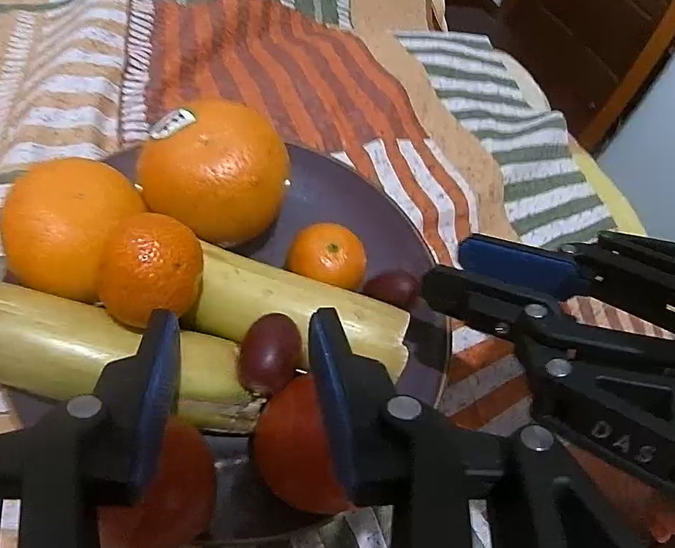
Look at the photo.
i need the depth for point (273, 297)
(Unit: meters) About 0.162 m
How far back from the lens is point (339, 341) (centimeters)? About 10.5 cm
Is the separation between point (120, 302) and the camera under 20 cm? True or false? True
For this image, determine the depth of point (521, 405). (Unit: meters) About 0.206 m
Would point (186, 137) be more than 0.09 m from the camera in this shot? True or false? True
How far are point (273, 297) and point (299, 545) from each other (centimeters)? About 9.6 cm
